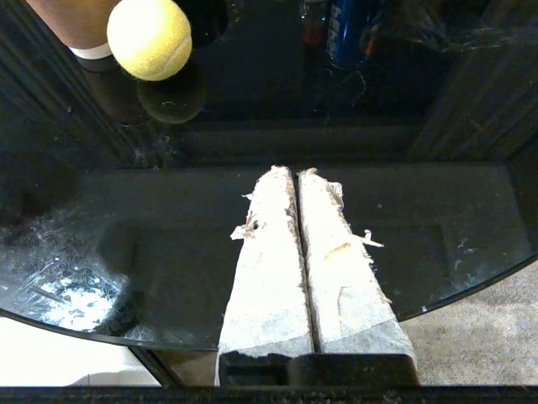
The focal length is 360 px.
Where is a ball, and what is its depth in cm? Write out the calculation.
Position in the image: (149, 37)
Edge pixels: (108, 40), (191, 40)
Span in the image = 191 − 108 = 83 px
Actual span ≈ 6.4 cm
Depth = focal length × actual span / span in the image = 360 × 6.4 / 83 = 27.8 cm
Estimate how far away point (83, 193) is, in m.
0.278
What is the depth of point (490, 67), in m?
0.291
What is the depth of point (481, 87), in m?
0.285
